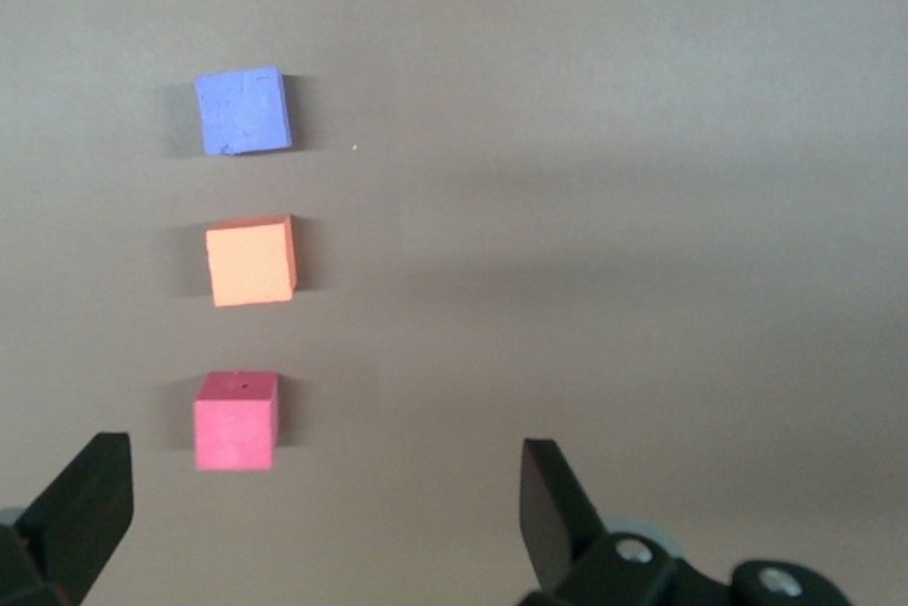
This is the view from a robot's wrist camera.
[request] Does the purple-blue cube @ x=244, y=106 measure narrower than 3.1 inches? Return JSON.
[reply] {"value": true}
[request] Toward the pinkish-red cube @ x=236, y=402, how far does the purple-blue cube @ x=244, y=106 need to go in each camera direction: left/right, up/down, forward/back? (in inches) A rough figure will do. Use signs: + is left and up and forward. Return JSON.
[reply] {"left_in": 1, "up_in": -9, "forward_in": 1}
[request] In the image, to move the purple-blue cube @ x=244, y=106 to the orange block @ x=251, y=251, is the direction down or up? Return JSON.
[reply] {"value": "down"}
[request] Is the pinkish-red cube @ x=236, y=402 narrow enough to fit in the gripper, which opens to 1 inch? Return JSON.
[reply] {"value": false}
